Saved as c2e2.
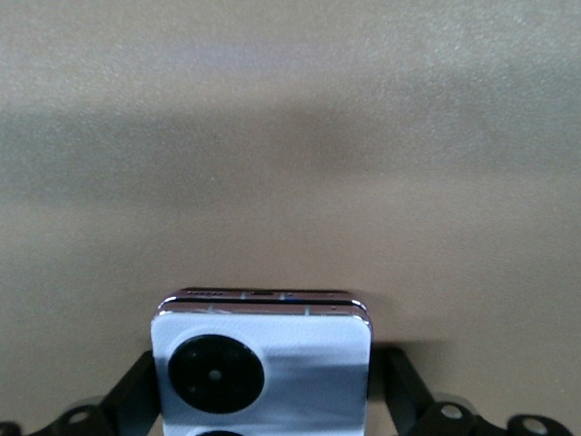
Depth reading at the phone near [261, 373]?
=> 11.9cm
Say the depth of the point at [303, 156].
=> 11.7cm
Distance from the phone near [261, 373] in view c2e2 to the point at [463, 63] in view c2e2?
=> 11.1cm
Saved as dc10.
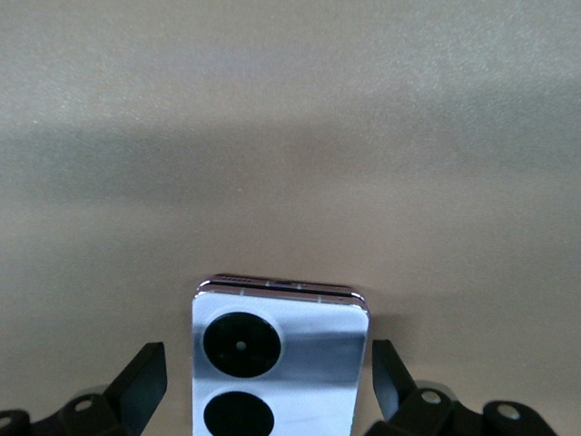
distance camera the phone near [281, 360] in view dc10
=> 14.2cm
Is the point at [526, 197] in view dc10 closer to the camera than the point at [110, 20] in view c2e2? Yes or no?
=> no
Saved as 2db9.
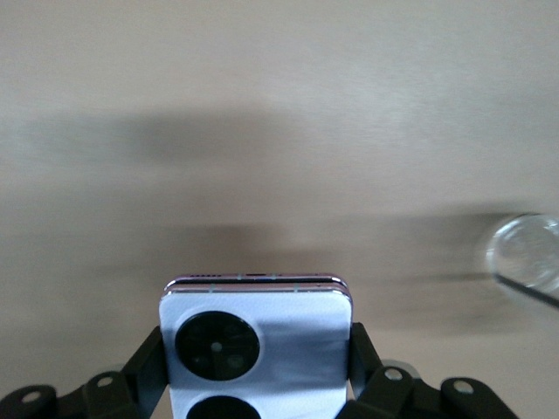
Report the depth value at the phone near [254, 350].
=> 12.5cm
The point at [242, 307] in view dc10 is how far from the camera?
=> 13.7cm
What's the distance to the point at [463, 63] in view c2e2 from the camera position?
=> 10.6cm
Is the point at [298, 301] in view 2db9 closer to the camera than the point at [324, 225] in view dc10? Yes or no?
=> yes
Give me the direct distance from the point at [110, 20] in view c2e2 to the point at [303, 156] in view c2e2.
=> 6.8cm
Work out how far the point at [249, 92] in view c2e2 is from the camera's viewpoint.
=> 11.2cm
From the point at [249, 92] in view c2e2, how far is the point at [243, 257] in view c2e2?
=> 5.3cm
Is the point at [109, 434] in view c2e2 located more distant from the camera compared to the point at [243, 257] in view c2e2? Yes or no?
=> no
